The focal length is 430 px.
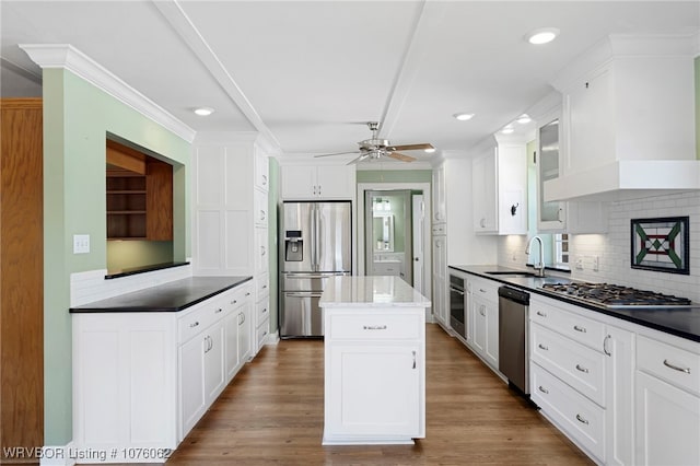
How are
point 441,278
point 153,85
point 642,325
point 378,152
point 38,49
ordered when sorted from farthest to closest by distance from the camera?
point 441,278
point 378,152
point 153,85
point 38,49
point 642,325

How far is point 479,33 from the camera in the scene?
2.33 m

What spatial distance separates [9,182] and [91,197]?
0.44 meters

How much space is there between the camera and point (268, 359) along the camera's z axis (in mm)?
4648

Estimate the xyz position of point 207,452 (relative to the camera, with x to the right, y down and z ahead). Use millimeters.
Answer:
(-871, 1338, 2617)

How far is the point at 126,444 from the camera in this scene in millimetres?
2516

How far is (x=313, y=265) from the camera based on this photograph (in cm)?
555

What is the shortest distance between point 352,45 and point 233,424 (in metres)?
2.62

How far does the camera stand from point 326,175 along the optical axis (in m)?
5.84

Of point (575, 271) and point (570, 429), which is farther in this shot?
point (575, 271)

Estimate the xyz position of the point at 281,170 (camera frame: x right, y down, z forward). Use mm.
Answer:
(-933, -859, 5855)

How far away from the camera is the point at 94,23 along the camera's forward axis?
2223 millimetres

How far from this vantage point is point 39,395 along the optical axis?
2592mm

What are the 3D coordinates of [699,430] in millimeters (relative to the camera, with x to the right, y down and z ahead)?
(1363, 770, 1673)

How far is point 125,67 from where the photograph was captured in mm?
2785

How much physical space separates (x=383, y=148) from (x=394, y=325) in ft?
5.99

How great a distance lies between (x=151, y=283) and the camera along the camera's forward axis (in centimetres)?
360

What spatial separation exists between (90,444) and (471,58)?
3.26 metres

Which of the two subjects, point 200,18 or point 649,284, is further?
point 649,284

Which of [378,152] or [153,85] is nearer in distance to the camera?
[153,85]

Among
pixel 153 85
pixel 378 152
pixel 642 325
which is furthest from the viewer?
pixel 378 152

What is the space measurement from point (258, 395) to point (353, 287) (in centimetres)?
122

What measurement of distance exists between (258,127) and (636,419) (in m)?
3.74
